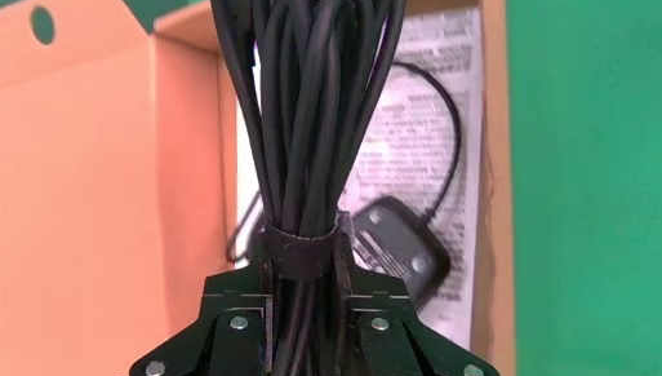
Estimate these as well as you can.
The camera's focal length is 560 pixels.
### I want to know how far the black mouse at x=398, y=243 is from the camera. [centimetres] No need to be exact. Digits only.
26

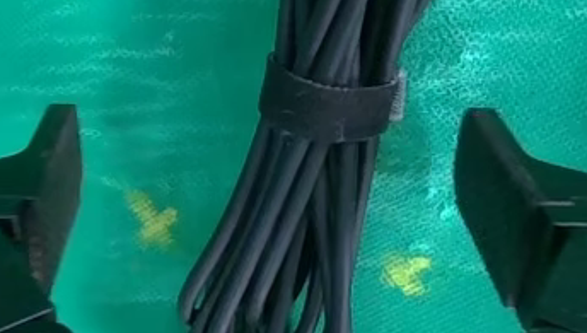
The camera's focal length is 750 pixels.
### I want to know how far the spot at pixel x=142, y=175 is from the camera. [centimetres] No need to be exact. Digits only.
18

